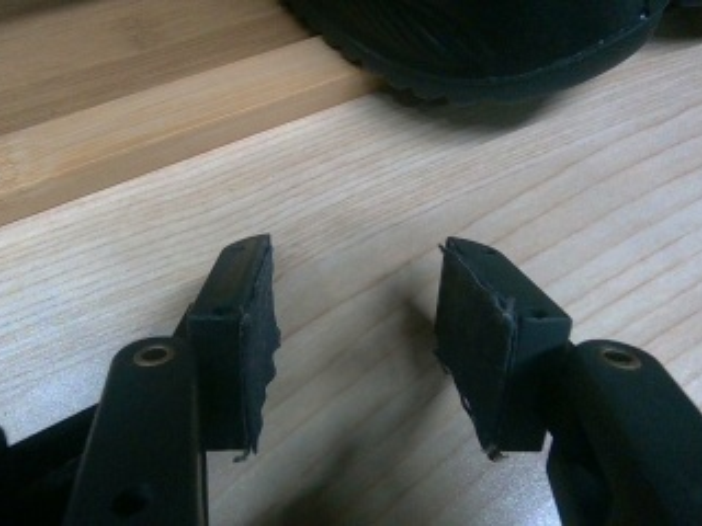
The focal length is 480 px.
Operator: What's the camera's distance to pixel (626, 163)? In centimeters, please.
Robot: about 14.4 centimeters
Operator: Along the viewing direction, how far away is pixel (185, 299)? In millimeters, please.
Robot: about 110 millimeters
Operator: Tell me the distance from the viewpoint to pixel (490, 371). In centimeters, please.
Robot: about 7.6 centimeters
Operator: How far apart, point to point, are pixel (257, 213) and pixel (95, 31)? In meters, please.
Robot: about 0.088 meters
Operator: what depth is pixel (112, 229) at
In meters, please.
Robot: about 0.118 meters
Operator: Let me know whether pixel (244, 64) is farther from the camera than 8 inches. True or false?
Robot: false
